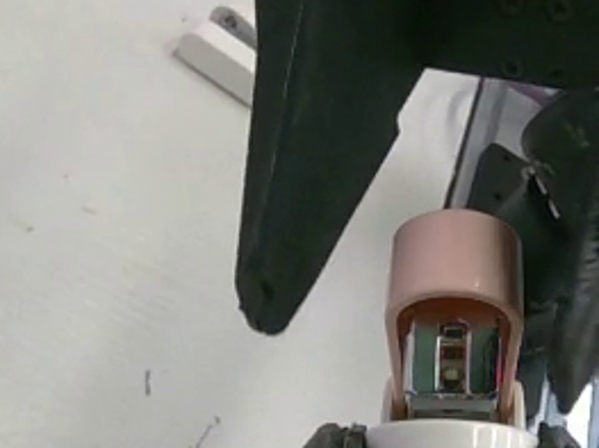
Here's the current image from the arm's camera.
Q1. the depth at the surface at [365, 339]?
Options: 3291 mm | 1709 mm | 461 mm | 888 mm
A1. 461 mm

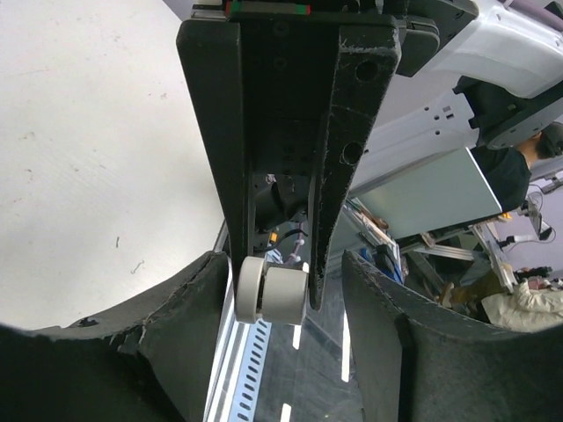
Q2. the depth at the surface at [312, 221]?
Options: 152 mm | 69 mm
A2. 152 mm

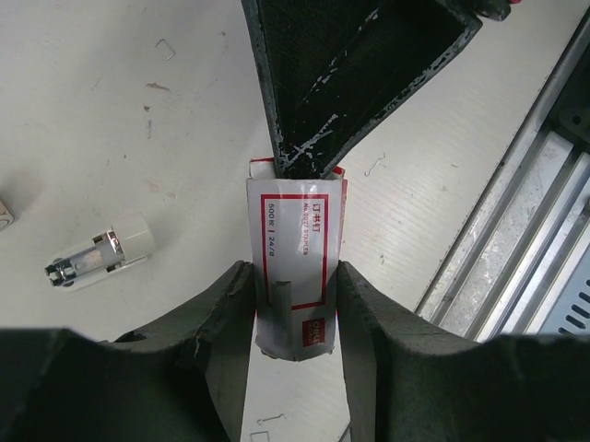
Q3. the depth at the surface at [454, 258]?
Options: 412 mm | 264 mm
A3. 264 mm

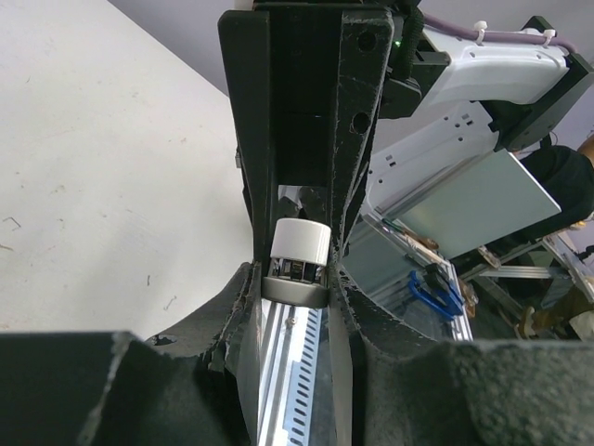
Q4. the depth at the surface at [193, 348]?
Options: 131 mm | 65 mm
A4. 65 mm

